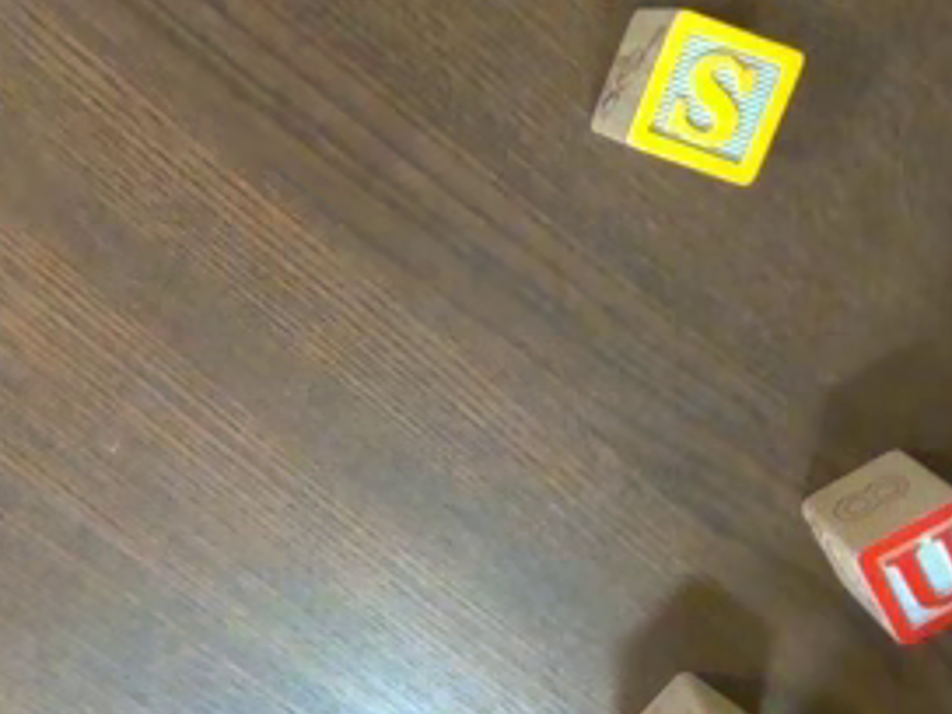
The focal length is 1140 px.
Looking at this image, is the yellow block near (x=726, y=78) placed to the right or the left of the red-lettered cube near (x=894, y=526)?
left
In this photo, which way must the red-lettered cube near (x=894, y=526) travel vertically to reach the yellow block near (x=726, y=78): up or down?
up
